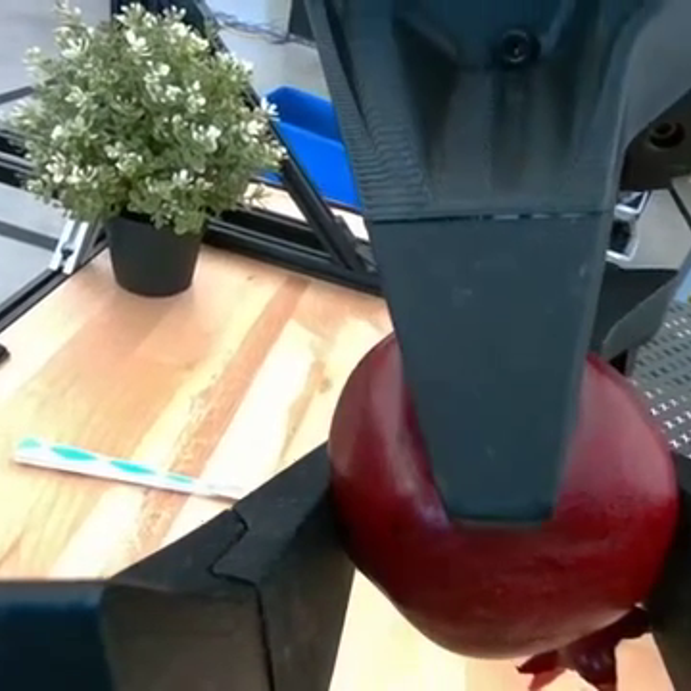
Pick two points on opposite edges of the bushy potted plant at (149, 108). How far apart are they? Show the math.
Real span ≈ 15.4 cm
Opposite edges: (73, 216), (201, 36)
Apparent span = √((201 - 73)² + (216 - 36)²) = 221 px
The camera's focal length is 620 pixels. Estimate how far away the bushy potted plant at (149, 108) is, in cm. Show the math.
Depth = focal length · real span / apparent span = 620 · 15.4 / 221 = 43.2 cm
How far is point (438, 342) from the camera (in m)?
0.067
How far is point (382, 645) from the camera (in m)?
0.346
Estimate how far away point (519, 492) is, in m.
0.070
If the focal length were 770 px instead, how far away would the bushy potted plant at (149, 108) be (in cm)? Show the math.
Depth = focal length · real span / apparent span = 770 · 15.4 / 221 = 53.7 cm
